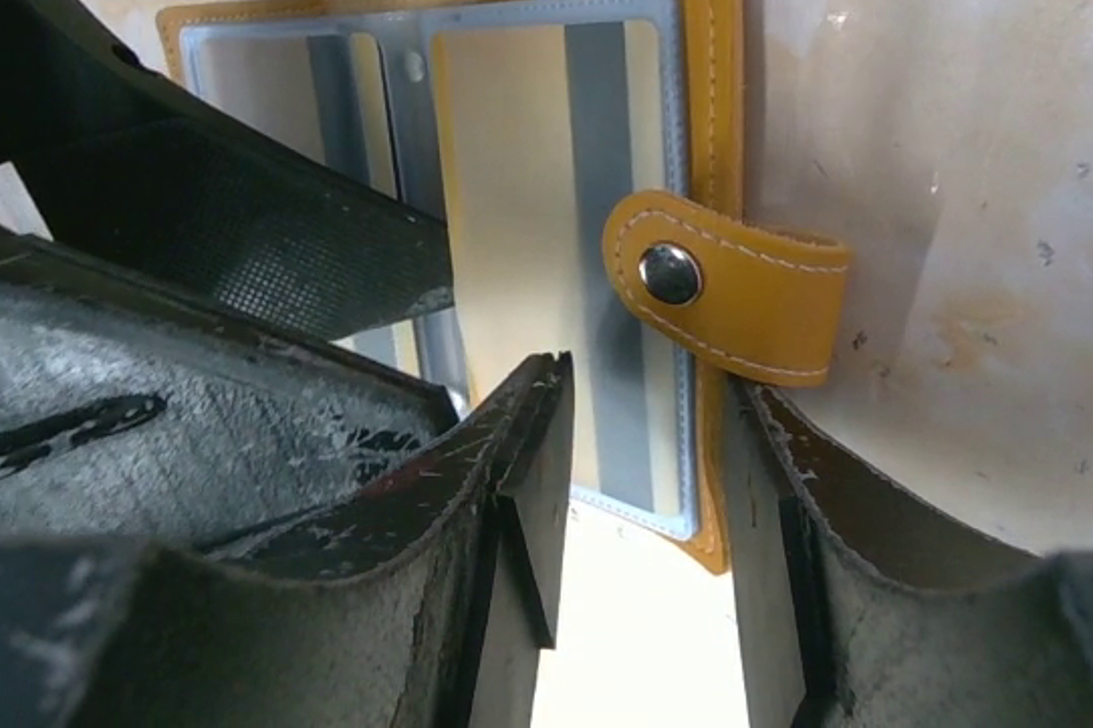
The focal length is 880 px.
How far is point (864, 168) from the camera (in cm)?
12.9
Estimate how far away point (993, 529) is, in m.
0.130
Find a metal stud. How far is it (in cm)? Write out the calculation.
Position in the image: (672, 279)
Endpoints: (646, 250), (695, 299)
Size in pixels = sqrt((695 - 646)**2 + (299 - 250)**2) = 69 px
True size ~ 1.1 cm
Depth = focal length * true size / size in pixels = 880 * 1.1 / 69 = 14.0 cm
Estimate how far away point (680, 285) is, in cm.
13.4
